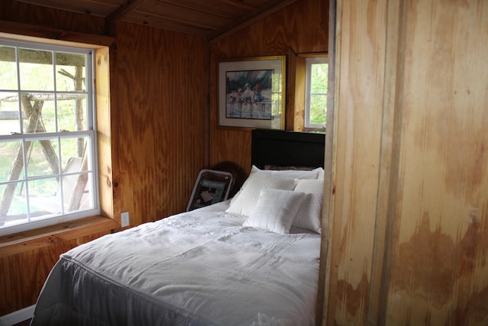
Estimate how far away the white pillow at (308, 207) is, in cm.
296.5
